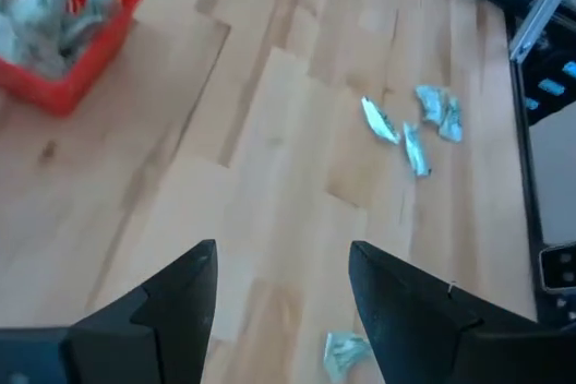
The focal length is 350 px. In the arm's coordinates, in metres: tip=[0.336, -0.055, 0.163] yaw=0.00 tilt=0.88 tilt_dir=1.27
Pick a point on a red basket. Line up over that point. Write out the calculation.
Red basket: at (57, 96)
Where the gripper would land: (192, 322)
Error right in the image: about -0.107 m
Error up in the image: about 0.128 m
Image right, in the arm's axes = (cos(yaw), sin(yaw)) = (cos(0.00), sin(0.00)) = (1.000, 0.000)
Image up, in the arm's axes = (-sin(yaw), cos(yaw)) = (0.000, 1.000)
Move = error right * image right + error up * image up = -0.107 * (1.000, 0.000) + 0.128 * (0.000, 1.000) = (-0.107, 0.128) m
Target = tip + move = (0.336, -0.055) + (-0.107, 0.128) = (0.229, 0.073) m
Length of the move = sqrt((-0.107)^2 + 0.128^2) = 0.167 m
Already lined up (within 0.02 m)? 0.167 >= 0.02, so no
